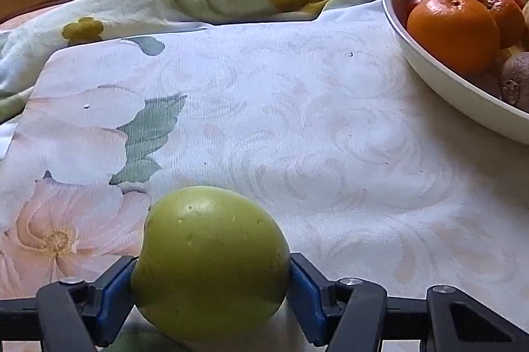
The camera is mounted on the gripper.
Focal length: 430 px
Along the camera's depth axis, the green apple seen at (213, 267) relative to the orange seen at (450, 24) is closer.
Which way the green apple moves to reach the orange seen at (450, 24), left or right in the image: right.
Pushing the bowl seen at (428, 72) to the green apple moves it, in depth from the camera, closer
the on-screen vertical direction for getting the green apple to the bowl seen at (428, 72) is up
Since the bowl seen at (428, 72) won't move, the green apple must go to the right in the image to meet it.
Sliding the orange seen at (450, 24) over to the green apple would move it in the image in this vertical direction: down.
